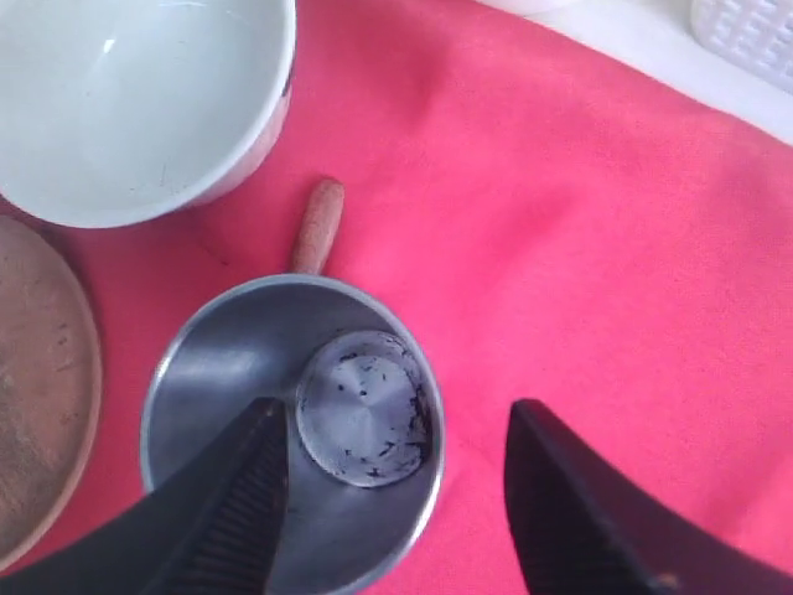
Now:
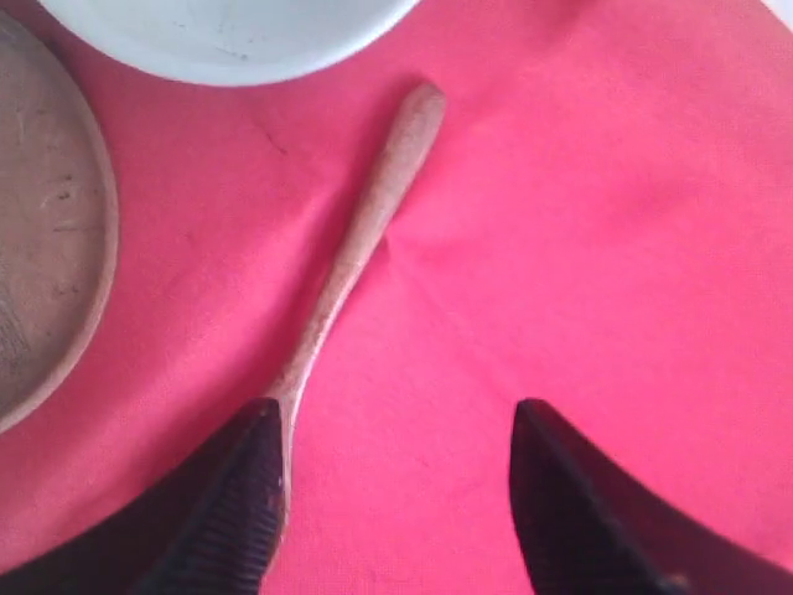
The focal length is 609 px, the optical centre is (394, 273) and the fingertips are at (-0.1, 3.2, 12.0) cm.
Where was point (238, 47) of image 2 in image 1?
[175, 189]
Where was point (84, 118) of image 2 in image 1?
[66, 277]
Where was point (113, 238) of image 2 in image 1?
[97, 365]
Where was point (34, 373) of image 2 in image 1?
[53, 491]
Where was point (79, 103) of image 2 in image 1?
[62, 267]
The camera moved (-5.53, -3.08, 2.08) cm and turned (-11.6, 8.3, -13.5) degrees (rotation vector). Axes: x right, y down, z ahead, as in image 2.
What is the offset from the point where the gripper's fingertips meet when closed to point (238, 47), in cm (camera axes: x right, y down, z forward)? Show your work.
Same point in image 1: (175, 189)
Lens distortion: small
With the camera's turn undone = (175, 189) rotated by (11.6, -8.3, 13.5) degrees = (98, -19)
Parallax in x = 98 - 238 = -140 px
Pixels from centre = 98 - 394 = -296 px
Depth = (focal length · move right - pixels from centre · move ahead) / parallax = (609 · (-5.53) - (-296) · 2.08) / (-140) = (-3367.77 - (-615.68)) / (-140) = -2752.09 / (-140) = 19.7 cm
Right of the camera = (x - centre x) · depth / focal length = (238 - 394) · 19.7 / 609 = -5.0 cm
Down from the camera = (y - centre y) · depth / focal length = (47 - 273) · 19.7 / 609 = -7.3 cm
Offset = (right, down, depth) - fingertips = (-5.0, -7.3, 19.7) - (-0.1, 3.2, 12.0) = (-4.9, -10.5, 7.7) cm
Is that point where the fingertips would close? no
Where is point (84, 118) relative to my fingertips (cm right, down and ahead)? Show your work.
Same point in image 1: (66, 277)
Lens distortion: small
With the camera's turn undone = (66, 277) rotated by (11.6, -8.3, 13.5) degrees = (-47, 48)
Parallax in x = -47 - 84 = -131 px
Pixels from centre = -47 - 394 = -441 px
Depth = (focal length · move right - pixels from centre · move ahead) / parallax = (609 · (-5.53) - (-441) · 2.08) / (-131) = (-3367.77 - (-917.28)) / (-131) = -2450.49 / (-131) = 18.7 cm
Right of the camera = (x - centre x) · depth / focal length = (84 - 394) · 18.7 / 609 = -9.5 cm
Down from the camera = (y - centre y) · depth / focal length = (118 - 273) · 18.7 / 609 = -4.8 cm
Offset = (right, down, depth) - fingertips = (-9.5, -4.8, 18.7) - (-0.1, 3.2, 12.0) = (-9.4, -8.0, 6.7) cm
Is that point where the fingertips would close? no
